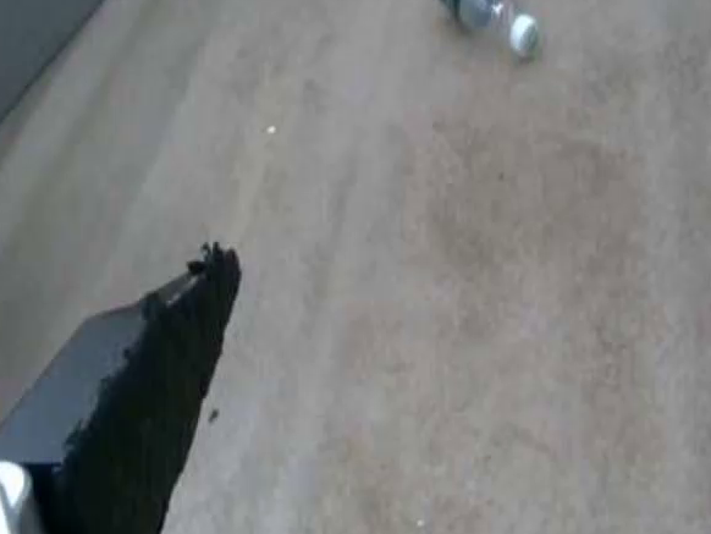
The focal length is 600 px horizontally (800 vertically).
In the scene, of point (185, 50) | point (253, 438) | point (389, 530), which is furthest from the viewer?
point (185, 50)

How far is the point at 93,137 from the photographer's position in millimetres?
934

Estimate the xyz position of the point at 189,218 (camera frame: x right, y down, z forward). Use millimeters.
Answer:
(-194, -43, 743)

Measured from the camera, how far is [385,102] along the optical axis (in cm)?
72.3

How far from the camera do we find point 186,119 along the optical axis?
868 mm

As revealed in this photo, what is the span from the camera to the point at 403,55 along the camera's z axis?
75.7 centimetres

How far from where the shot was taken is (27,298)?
0.779m

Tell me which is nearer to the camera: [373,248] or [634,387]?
[634,387]

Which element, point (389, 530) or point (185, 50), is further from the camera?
point (185, 50)

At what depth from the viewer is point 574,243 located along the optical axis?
51.4cm

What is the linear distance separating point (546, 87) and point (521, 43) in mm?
48

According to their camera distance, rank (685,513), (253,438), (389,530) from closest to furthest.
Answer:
1. (685,513)
2. (389,530)
3. (253,438)

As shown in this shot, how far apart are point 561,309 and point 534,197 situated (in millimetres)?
108

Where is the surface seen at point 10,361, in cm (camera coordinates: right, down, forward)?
(-38.7, 8.1, 72.8)

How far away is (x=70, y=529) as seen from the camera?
7.7 centimetres

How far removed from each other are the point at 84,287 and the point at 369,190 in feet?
1.165

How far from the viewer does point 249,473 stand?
1.718ft

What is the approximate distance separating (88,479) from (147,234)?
715 mm

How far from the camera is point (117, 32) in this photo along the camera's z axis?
1104mm

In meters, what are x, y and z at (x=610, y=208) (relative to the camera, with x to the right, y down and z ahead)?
(0.232, -0.040, 0.518)

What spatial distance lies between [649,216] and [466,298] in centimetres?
17.1

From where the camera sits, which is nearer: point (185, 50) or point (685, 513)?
point (685, 513)

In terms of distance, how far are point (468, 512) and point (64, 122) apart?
835 mm
